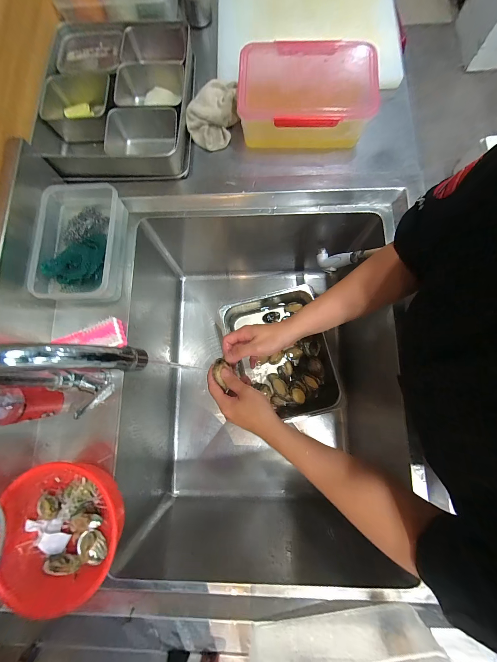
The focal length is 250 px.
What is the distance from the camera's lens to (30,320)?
54.3 cm

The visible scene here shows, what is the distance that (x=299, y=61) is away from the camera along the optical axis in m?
0.49

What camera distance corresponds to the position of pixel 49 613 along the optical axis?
0.34 meters

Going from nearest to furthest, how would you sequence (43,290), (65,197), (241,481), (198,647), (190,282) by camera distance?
(198,647) → (43,290) → (65,197) → (241,481) → (190,282)

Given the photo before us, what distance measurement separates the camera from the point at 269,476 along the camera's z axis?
0.70 m

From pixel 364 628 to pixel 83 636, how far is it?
1.376 ft

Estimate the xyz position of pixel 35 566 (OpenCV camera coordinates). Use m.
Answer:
(-0.335, 0.370, 0.396)

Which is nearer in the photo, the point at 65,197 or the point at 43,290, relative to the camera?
the point at 43,290

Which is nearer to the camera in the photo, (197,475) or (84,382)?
(84,382)

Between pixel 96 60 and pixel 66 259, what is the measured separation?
45.3 centimetres

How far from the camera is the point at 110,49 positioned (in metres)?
0.54

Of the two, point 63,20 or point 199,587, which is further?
point 63,20

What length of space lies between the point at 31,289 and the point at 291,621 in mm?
675

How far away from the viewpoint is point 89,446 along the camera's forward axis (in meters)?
0.45

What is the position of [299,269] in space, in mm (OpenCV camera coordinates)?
(158, -192, 786)

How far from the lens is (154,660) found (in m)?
0.37

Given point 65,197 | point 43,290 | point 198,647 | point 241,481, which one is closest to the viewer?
point 198,647

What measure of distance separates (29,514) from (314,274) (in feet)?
2.73

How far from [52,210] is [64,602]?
0.66 metres

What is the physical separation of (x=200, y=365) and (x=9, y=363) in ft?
1.99

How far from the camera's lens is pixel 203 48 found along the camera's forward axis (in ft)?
2.15

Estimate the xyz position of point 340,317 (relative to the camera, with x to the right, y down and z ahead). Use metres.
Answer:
(0.146, -0.022, 0.399)

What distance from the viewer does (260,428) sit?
1.204 feet
